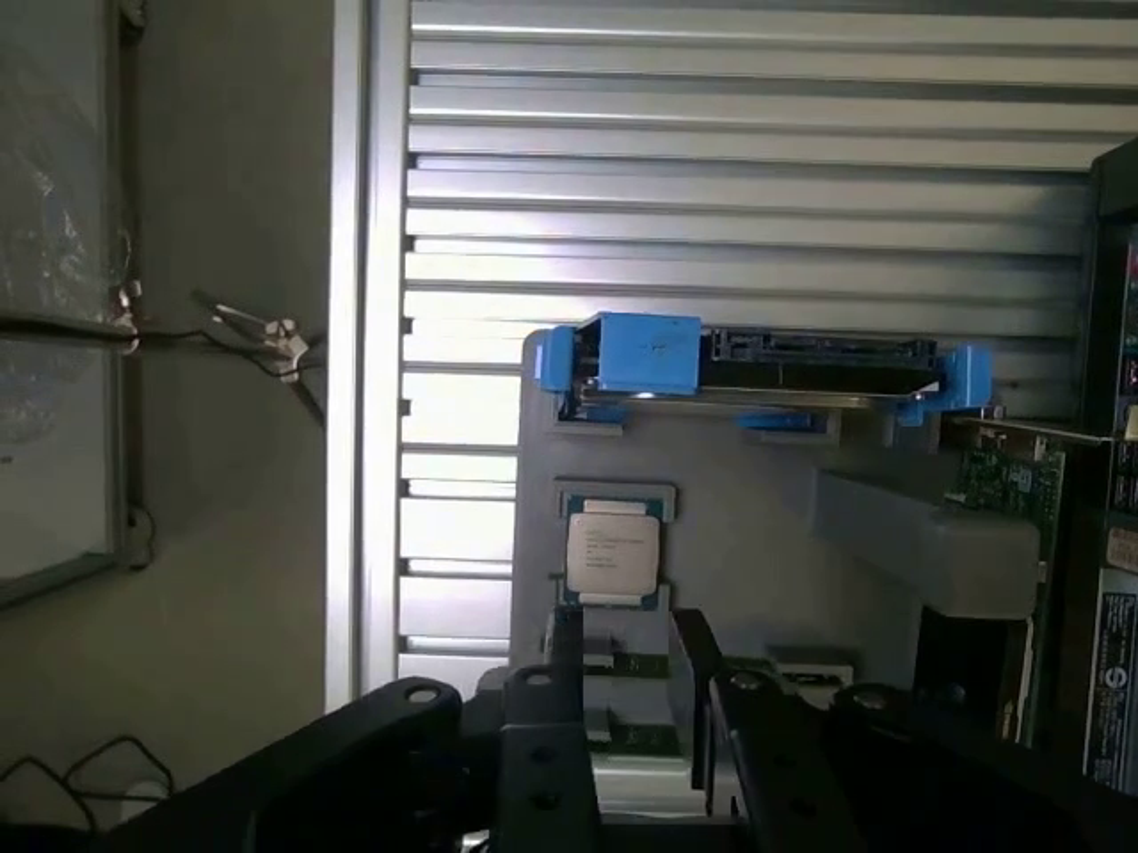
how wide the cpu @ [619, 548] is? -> ~4.4 cm
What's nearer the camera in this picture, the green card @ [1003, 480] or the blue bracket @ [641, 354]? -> the blue bracket
